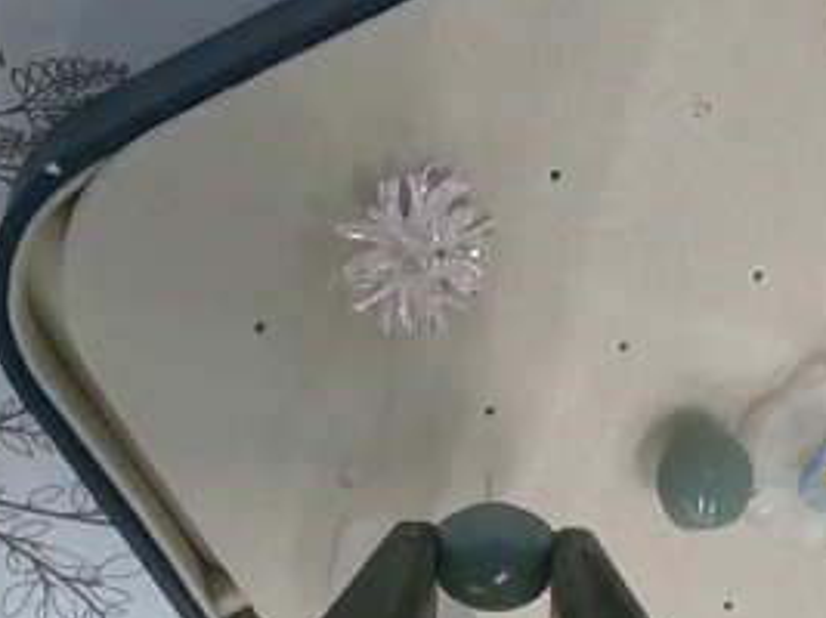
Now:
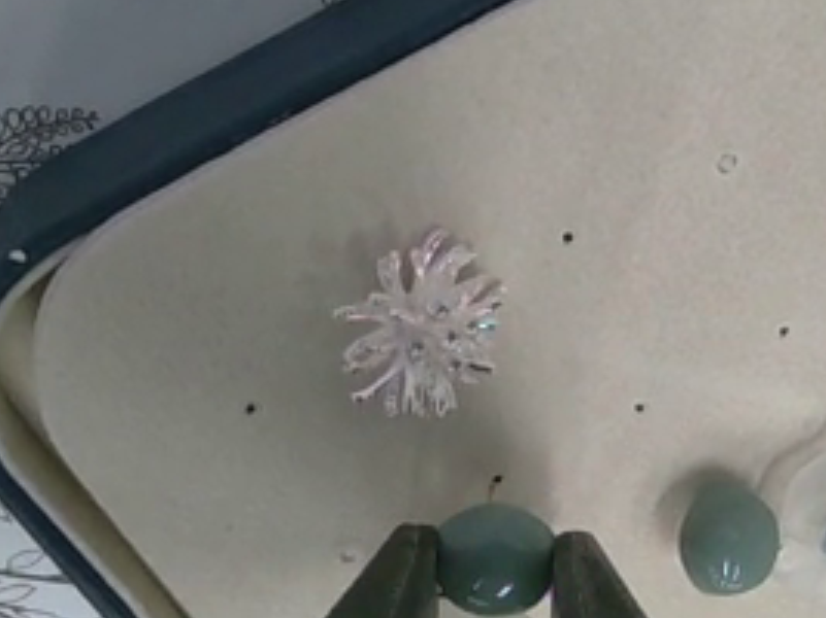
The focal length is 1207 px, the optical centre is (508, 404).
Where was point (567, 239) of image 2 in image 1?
[555, 176]
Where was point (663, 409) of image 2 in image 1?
[644, 348]
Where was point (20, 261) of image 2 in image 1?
[54, 174]
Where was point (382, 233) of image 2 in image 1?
[383, 162]
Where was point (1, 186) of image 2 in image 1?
[38, 131]
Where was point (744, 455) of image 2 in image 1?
[722, 400]
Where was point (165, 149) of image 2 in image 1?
[189, 79]
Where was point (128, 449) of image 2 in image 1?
[145, 359]
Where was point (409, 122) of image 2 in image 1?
[410, 58]
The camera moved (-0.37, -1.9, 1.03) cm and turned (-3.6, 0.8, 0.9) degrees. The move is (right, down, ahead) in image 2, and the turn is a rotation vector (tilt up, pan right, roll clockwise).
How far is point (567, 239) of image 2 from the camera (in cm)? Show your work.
Match in image 1: (555, 176)
Lens distortion: small
With the camera's turn undone = (555, 176) rotated by (3.6, -0.8, -0.9) degrees = (534, 96)
Shift in y = 96 − 239 = -143 px
Pixels from centre = 96 − 404 = -308 px
Depth = (focal length × move down − pixels from centre × move ahead) / shift = (1207 × (-1.9) − (-308) × 1.03) / (-143) = (-2293.3 − (-317.24)) / (-143) = -1976.06 / (-143) = 13.8 cm
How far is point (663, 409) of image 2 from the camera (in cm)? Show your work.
Match in image 1: (644, 348)
Lens distortion: small
With the camera's turn undone = (644, 348) rotated by (3.6, -0.8, -0.9) degrees = (626, 270)
Shift in y = 270 − 409 = -139 px
Pixels from centre = 270 − 404 = -134 px
Depth = (focal length × move down − pixels from centre × move ahead) / shift = (1207 × (-1.9) − (-134) × 1.03) / (-139) = (-2293.3 − (-138.02)) / (-139) = -2155.28 / (-139) = 15.5 cm
